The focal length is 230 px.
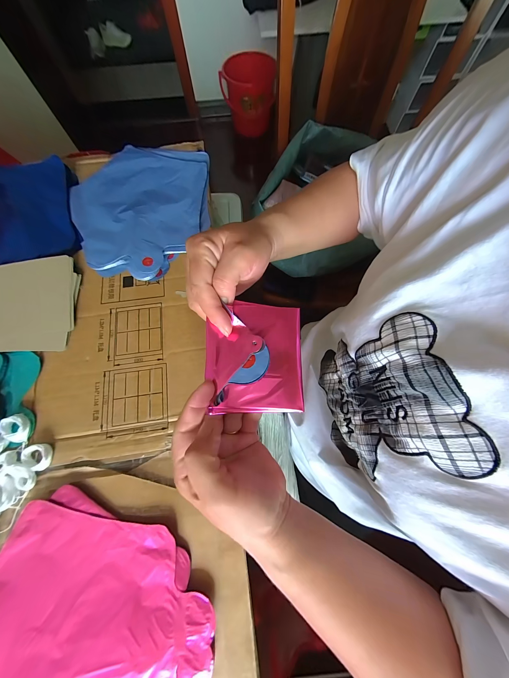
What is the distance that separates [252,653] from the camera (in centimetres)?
21.9

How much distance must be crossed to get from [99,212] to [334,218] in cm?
36.8

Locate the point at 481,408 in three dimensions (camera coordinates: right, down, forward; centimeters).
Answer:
(13.4, 4.1, 13.6)

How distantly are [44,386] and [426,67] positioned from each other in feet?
7.869

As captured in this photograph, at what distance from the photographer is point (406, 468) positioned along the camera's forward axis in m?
0.170

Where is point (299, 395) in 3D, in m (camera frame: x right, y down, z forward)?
(0.039, 0.048, 0.196)

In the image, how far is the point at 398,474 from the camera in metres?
0.175

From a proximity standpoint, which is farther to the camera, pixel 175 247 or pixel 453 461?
pixel 175 247

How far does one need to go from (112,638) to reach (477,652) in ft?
0.981

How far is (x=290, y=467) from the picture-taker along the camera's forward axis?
43.1 centimetres

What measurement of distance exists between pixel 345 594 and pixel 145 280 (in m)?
0.394

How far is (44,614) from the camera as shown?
9.07 inches

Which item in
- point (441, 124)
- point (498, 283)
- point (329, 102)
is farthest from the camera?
point (329, 102)

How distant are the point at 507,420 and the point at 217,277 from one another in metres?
0.202

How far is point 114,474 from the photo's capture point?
0.268 m

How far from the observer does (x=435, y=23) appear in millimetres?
1214

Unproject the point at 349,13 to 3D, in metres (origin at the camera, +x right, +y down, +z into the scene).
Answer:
(0.213, -0.730, 0.519)

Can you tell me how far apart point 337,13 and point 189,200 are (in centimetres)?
61.8

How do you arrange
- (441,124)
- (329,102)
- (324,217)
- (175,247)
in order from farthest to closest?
(329,102) > (175,247) > (324,217) > (441,124)

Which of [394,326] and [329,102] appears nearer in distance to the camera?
[394,326]

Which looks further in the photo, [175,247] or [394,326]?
[175,247]

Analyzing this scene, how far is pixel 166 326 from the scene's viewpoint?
0.323 m

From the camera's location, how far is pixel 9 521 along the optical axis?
0.259 metres
